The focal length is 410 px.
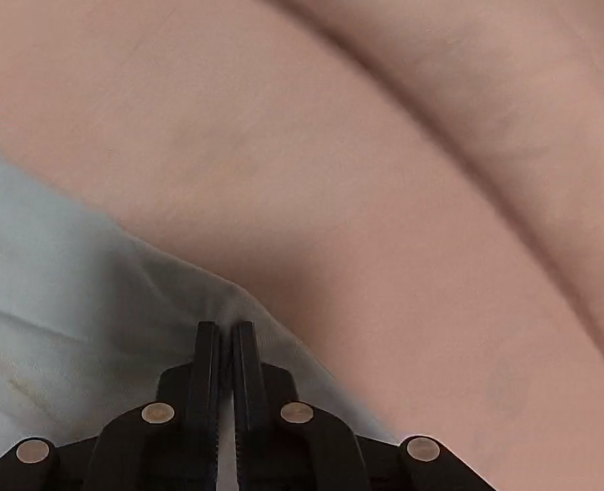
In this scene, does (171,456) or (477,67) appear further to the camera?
(477,67)

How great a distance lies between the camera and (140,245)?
0.402ft

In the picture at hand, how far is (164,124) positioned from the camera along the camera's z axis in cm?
14.0

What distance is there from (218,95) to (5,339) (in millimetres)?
121

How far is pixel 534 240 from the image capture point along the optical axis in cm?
21.1

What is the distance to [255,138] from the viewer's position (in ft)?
0.507

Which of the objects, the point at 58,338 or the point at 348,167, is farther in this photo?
the point at 348,167

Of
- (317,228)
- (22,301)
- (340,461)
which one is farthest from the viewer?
(317,228)

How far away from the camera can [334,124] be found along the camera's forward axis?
0.174 meters

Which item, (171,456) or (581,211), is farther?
(581,211)

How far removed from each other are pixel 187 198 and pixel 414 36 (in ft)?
0.425

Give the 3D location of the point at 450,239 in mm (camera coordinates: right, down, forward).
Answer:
(70, -2, 183)

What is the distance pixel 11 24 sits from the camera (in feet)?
0.405

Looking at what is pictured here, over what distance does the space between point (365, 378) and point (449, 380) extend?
0.043m

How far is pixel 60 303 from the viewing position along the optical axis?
0.111 metres

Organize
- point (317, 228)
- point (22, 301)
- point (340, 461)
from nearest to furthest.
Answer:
1. point (340, 461)
2. point (22, 301)
3. point (317, 228)

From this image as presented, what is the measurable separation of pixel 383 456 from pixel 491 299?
5.22 inches

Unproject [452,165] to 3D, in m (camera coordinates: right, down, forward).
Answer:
(0.079, -0.040, 0.200)

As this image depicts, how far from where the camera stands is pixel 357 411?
13.7cm

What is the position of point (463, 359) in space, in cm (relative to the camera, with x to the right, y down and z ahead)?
(7.2, 4.9, 16.6)

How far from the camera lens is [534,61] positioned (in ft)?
0.539

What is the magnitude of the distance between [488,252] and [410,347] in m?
0.073

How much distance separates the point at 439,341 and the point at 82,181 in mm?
149
